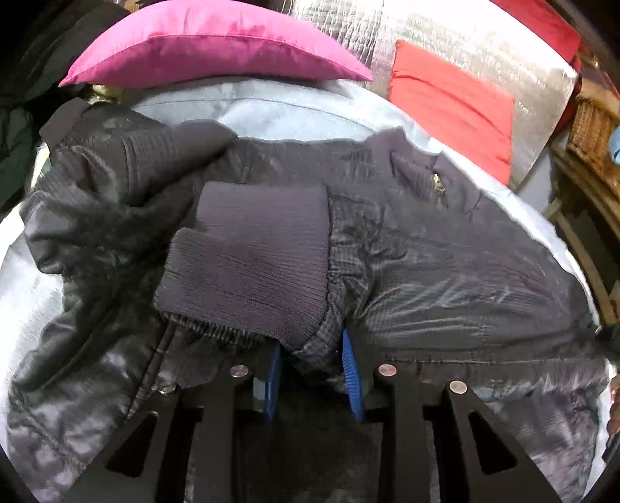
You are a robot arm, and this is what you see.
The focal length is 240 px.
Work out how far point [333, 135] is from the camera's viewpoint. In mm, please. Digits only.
293
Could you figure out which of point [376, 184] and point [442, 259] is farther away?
point [376, 184]
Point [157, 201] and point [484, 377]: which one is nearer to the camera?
point [484, 377]
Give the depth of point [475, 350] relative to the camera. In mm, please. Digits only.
125
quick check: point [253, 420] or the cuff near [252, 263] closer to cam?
point [253, 420]
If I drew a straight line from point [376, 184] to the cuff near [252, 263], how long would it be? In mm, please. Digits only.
160
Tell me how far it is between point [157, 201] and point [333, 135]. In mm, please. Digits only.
246
